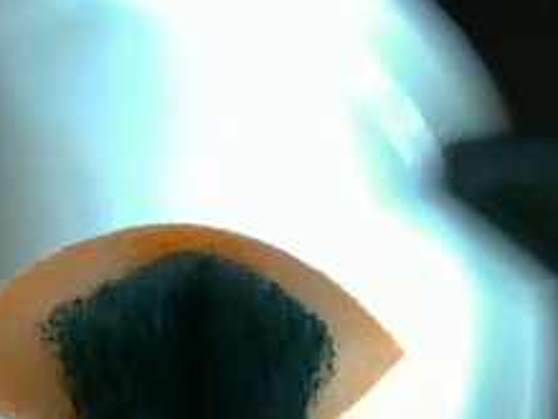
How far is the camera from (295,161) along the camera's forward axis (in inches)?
7.92

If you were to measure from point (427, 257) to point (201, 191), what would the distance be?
0.220 feet

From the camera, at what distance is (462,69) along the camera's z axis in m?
0.230

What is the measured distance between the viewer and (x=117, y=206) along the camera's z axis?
179 mm

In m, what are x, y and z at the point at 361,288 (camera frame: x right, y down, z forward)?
(0.020, 0.019, 0.210)

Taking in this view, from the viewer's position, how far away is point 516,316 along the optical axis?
233 millimetres

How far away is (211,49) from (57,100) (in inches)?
1.52

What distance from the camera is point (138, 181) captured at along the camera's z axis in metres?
0.182

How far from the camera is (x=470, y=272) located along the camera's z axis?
230 mm

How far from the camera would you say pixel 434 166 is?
221 mm

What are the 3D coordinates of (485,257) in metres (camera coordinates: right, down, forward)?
(0.055, 0.013, 0.230)

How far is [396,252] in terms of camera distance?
21.7 centimetres

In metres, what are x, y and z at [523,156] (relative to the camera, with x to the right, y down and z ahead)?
(0.056, -0.013, 0.200)

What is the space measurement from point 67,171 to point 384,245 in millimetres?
84

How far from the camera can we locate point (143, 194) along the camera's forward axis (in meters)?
0.182

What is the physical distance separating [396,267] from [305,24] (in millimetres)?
66
